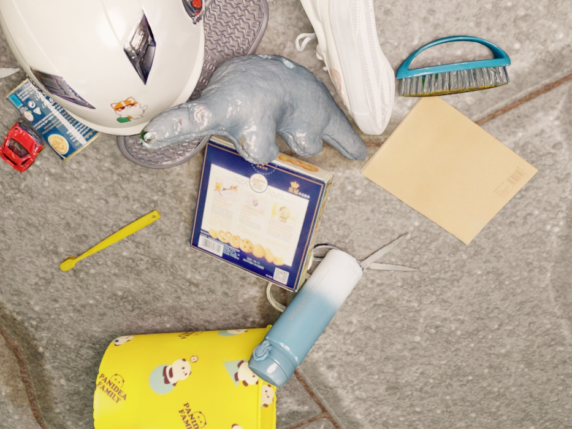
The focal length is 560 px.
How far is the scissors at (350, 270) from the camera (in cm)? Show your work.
Edges: (303, 286), (407, 234)
Actual span across the view ≈ 18.4 cm
Span in pixels = sqrt((407 - 303)^2 + (286 - 234)^2) = 116 px
Depth = focal length * actual span / span in pixels = 560 * 18.4 / 116 = 88.8 cm
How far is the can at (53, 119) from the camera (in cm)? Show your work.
Edges: (21, 82), (83, 148)
Actual span across the view ≈ 12.1 cm
Span in pixels = sqrt((83 - 21)^2 + (148 - 82)^2) = 91 px
Depth = focal length * actual span / span in pixels = 560 * 12.1 / 91 = 74.5 cm
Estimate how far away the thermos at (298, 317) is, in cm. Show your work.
Edges: (351, 255), (260, 378)
Actual span across the view ≈ 21.8 cm
Span in pixels = sqrt((351 - 260)^2 + (378 - 255)^2) = 153 px
Depth = focal length * actual span / span in pixels = 560 * 21.8 / 153 = 79.8 cm
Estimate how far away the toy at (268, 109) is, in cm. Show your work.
Edges: (141, 140), (363, 142)
Actual span across the view ≈ 27.1 cm
Span in pixels = sqrt((363 - 141)^2 + (142 - 140)^2) = 222 px
Depth = focal length * actual span / span in pixels = 560 * 27.1 / 222 = 68.4 cm
